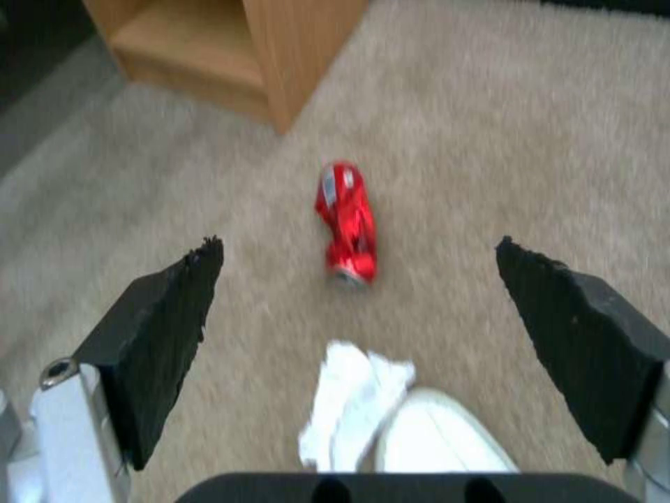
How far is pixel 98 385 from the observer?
0.07 m

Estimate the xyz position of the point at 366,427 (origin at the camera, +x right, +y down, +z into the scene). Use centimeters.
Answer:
(2.9, 12.5, 32.3)

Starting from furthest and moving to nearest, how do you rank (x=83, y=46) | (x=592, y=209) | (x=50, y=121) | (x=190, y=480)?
(x=83, y=46), (x=50, y=121), (x=592, y=209), (x=190, y=480)

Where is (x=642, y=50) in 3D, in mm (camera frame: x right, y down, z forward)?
(454, -224, 503)

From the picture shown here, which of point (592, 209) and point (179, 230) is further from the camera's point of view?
point (179, 230)

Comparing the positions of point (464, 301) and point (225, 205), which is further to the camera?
point (225, 205)

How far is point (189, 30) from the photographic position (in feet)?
1.95

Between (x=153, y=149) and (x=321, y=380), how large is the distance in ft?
1.41

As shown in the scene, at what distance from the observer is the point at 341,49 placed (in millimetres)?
622

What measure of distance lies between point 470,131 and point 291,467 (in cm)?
40.6

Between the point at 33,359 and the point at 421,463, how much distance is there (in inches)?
18.82

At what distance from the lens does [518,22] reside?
57.7 centimetres

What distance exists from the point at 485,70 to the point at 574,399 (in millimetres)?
540

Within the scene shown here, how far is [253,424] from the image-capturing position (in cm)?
35.2

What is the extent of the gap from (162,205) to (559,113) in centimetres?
58.7

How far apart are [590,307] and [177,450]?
38.1 centimetres

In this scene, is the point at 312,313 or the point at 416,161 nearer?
the point at 312,313

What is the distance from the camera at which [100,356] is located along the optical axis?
0.07m

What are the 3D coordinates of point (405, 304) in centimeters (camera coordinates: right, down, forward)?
(8.0, 4.5, 38.9)

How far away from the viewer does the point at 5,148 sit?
63.6cm

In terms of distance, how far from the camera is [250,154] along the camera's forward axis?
0.53 metres

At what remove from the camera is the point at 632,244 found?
1.248ft

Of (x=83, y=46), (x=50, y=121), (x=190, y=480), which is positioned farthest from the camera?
(x=83, y=46)
